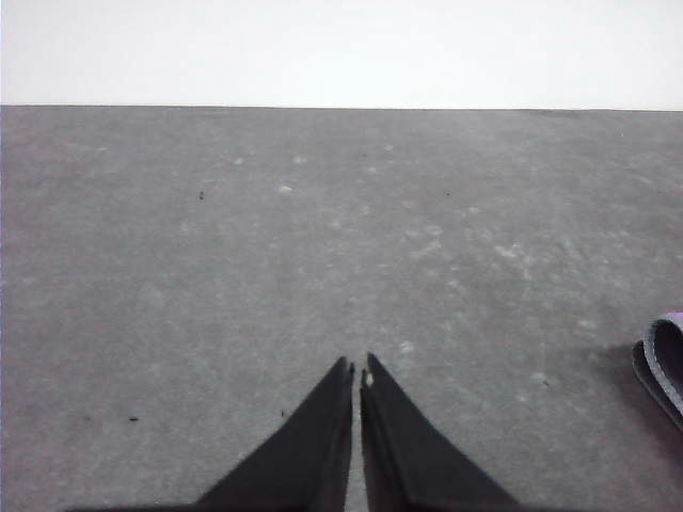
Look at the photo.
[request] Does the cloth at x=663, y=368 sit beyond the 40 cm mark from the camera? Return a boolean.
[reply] False
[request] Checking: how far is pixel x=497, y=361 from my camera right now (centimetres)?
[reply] It's roughly 29.0 cm from the lens.
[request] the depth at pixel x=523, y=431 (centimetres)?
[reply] About 24.9 cm.
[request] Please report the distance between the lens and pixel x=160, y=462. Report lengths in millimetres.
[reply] I'd say 225 mm.
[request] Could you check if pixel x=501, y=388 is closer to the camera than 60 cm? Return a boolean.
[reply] True
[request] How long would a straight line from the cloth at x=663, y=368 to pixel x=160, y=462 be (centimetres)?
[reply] About 25.9 cm apart.
